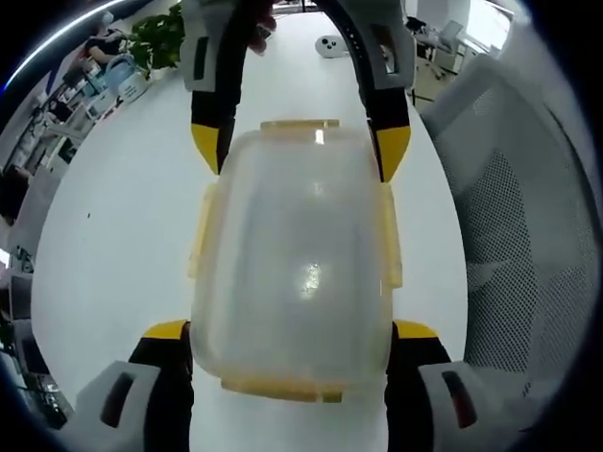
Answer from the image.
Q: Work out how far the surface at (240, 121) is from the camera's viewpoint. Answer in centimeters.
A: 27 centimeters
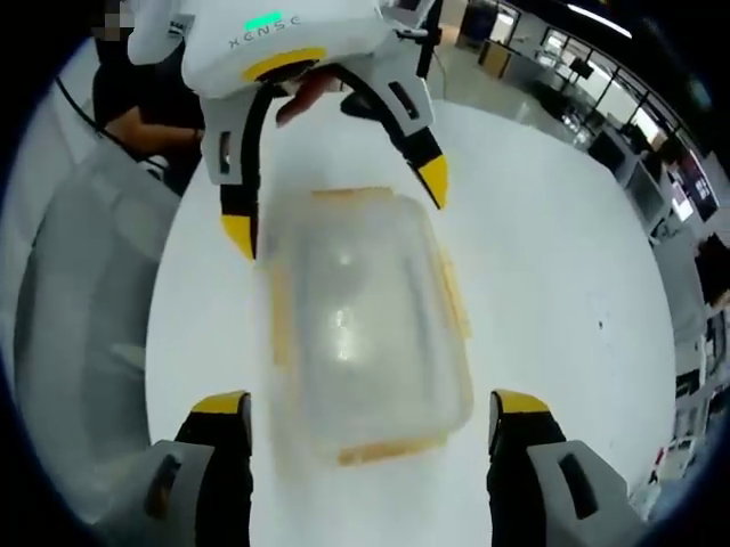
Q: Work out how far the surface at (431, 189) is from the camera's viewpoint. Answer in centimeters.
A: 15 centimeters
